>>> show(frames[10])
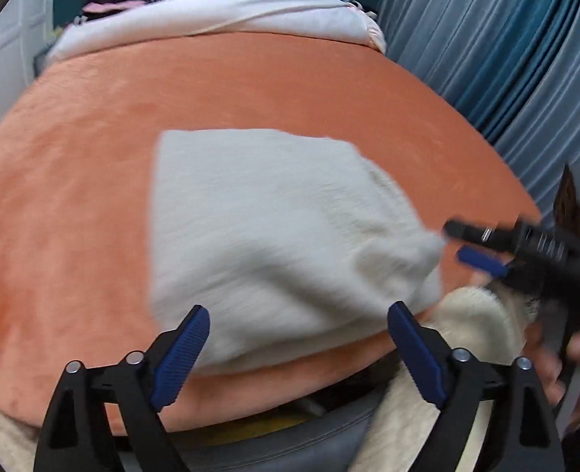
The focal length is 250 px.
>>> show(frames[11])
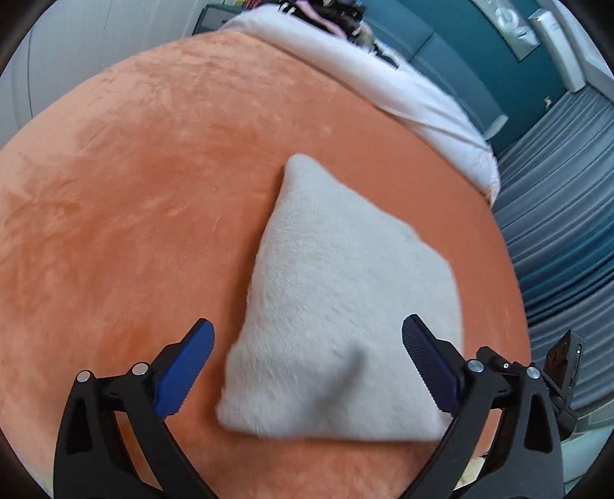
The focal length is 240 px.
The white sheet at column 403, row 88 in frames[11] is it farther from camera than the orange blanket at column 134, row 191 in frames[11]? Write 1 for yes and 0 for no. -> 1
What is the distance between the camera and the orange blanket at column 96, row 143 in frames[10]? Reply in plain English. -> Approximately 26.5 centimeters.
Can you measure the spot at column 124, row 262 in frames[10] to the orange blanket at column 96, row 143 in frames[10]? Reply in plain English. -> It's about 21.7 centimeters.
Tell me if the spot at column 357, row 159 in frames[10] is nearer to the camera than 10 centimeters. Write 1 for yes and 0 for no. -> 0
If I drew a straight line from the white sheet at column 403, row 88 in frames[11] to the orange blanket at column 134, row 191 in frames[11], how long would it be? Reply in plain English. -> Estimated: 90.9 centimeters.
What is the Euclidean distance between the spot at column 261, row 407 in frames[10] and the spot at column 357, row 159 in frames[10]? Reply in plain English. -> It comes to 26.1 centimeters.
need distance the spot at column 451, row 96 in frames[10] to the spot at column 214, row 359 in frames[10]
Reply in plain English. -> The distance is about 195.0 centimeters.
